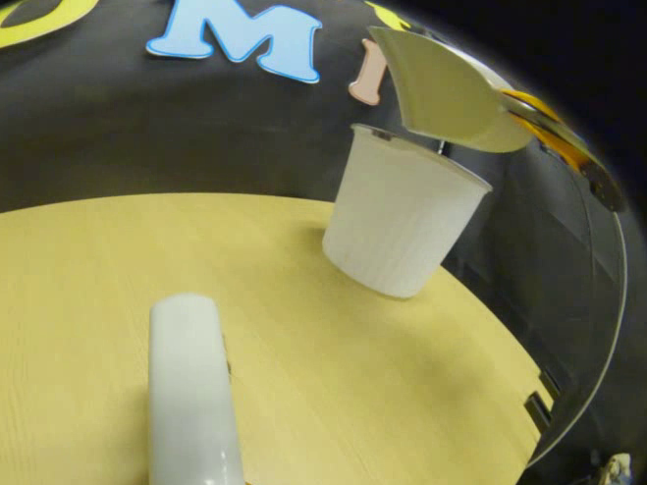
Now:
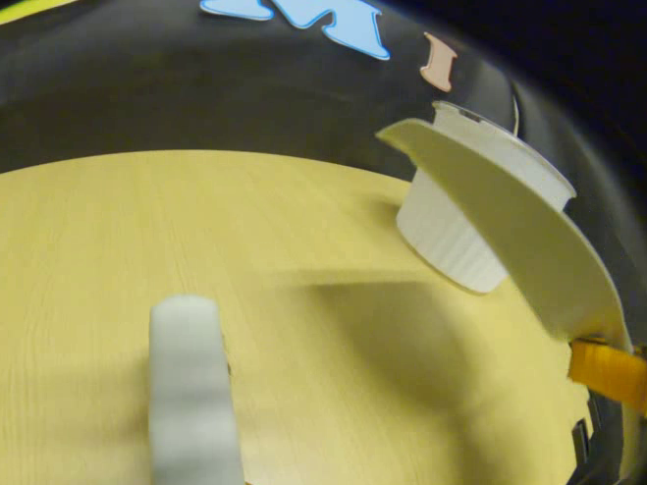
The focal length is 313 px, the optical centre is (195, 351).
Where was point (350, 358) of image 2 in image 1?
[286, 366]
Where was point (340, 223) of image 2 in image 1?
[270, 252]
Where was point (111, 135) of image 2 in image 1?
[61, 184]
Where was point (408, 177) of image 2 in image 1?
[332, 197]
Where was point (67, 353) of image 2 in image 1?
[47, 384]
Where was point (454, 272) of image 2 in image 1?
[377, 283]
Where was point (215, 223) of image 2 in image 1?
[160, 264]
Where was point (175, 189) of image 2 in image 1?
[122, 235]
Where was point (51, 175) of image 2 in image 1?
[10, 224]
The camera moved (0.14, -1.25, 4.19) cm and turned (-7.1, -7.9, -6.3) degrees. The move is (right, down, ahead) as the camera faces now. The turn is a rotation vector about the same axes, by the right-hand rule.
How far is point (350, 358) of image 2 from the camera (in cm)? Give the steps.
In image 1: (286, 366)
Lens distortion: too large to triangulate
Depth by eye ≈ 21.2 cm
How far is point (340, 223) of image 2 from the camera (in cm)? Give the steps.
In image 1: (270, 252)
Lens distortion: too large to triangulate
Depth by eye ≈ 31.2 cm
